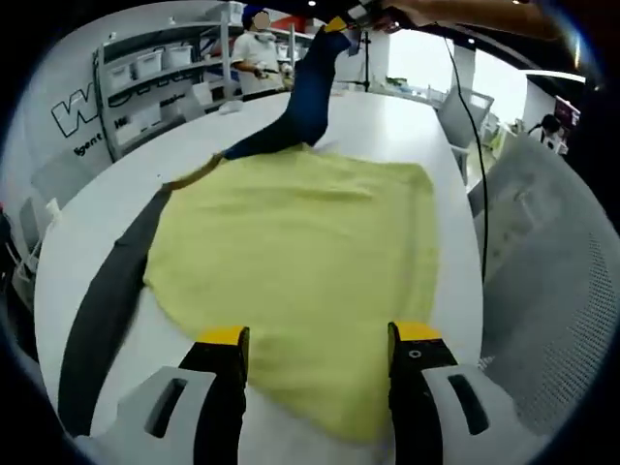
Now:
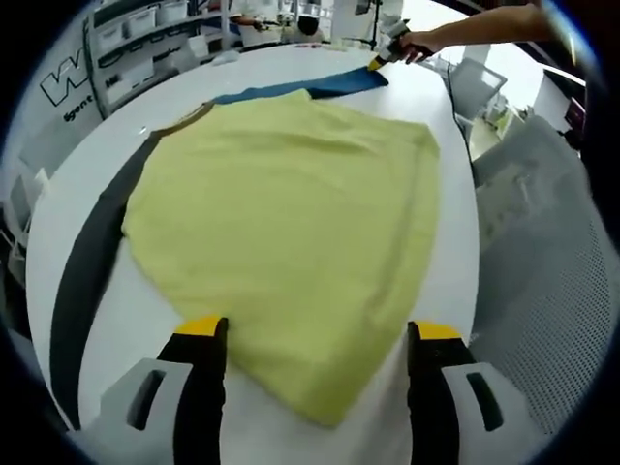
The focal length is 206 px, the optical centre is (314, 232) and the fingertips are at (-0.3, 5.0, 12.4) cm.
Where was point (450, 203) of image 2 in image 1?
[449, 236]
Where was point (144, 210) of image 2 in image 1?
[166, 263]
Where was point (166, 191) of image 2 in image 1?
[184, 245]
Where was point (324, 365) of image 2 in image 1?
[348, 393]
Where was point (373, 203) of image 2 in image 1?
[377, 246]
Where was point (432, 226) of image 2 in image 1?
[434, 260]
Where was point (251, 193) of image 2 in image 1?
[266, 246]
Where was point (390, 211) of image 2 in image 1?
[394, 252]
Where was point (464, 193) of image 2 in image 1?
[462, 224]
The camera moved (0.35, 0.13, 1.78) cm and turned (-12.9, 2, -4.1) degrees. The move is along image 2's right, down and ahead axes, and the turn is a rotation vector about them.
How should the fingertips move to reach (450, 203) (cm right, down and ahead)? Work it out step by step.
In image 1: (449, 236)
Lens distortion: too large to triangulate
Depth: about 18.9 cm
Right of the camera: about 15.0 cm
Down from the camera: about -3.1 cm
Offset = (right, down, depth) - fingertips = (15.0, -3.1, 18.9) - (-0.3, 5.0, 12.4) = (15.3, -8.1, 6.5) cm
Between the fingers? no
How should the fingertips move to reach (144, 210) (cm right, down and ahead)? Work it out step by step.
In image 1: (166, 263)
Lens distortion: too large to triangulate
Depth: about 15.0 cm
Right of the camera: about -16.5 cm
Down from the camera: about -2.1 cm
Offset = (right, down, depth) - fingertips = (-16.5, -2.1, 15.0) - (-0.3, 5.0, 12.4) = (-16.2, -7.1, 2.6) cm
Between the fingers? no
